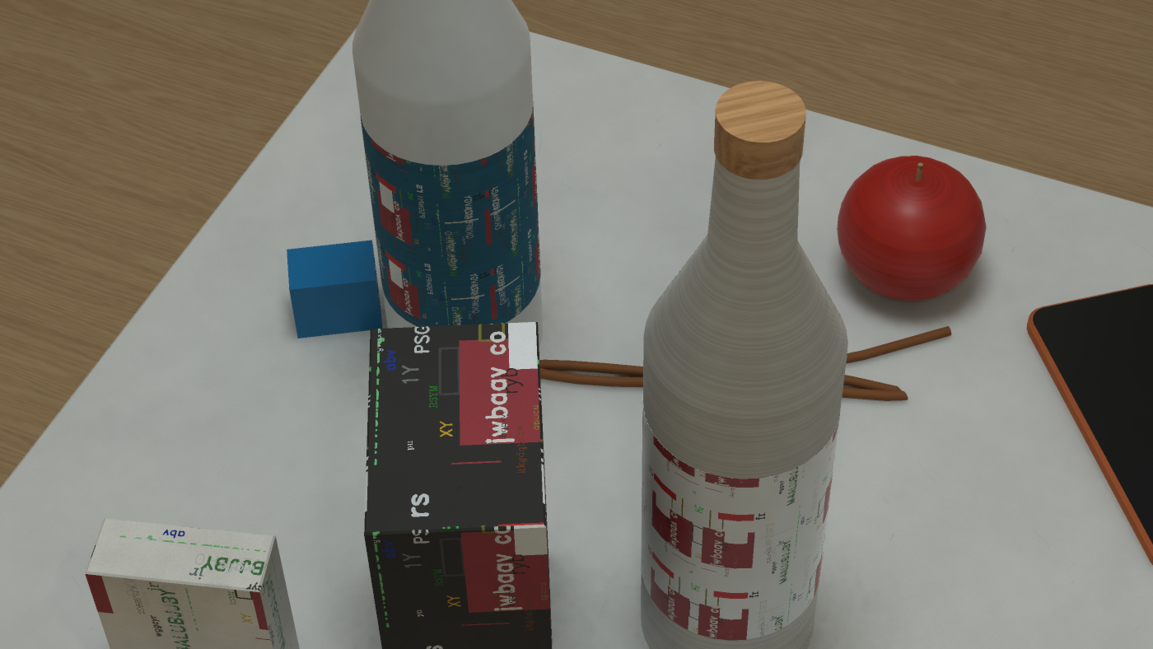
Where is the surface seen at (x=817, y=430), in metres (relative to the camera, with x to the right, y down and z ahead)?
(0.089, 0.039, 0.781)

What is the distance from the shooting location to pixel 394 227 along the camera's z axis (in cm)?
94.2

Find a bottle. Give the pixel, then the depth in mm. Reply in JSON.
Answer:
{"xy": [741, 403], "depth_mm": 756}

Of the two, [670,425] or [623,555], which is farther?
[623,555]

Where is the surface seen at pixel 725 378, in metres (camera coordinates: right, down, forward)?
(0.053, 0.019, 0.753)

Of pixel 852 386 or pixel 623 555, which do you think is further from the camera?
pixel 852 386

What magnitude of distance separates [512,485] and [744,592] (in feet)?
0.401

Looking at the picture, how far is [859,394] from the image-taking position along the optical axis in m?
1.000

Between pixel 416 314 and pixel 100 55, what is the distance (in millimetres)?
1252

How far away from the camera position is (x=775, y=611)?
85.8 centimetres

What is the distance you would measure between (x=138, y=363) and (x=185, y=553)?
210mm

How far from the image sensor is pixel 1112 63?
2.098m

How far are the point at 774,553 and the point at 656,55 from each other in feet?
4.399

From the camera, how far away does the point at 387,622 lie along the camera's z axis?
806 millimetres

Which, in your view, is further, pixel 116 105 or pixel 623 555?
pixel 116 105

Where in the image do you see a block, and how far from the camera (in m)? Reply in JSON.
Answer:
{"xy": [333, 289], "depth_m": 1.012}

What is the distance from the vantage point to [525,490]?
30.48 inches

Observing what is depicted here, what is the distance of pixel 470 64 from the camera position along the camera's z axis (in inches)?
34.17

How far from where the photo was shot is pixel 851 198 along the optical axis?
101.9 cm
